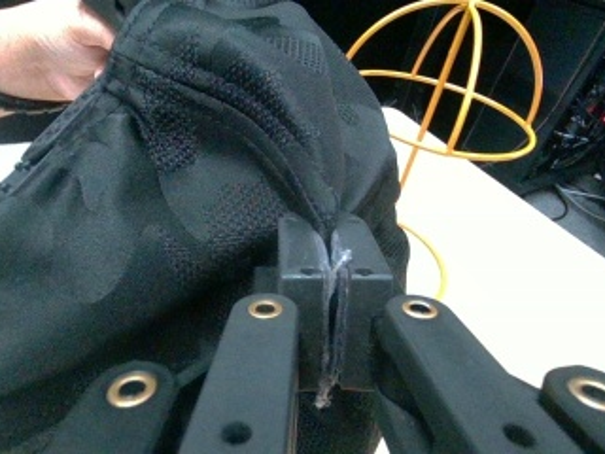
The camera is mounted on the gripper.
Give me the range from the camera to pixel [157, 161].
11.0 cm
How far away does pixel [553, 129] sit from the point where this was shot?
155.0 cm
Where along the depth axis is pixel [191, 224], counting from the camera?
10.2 cm
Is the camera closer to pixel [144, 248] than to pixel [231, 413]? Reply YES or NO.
NO
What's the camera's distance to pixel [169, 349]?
10.5 cm
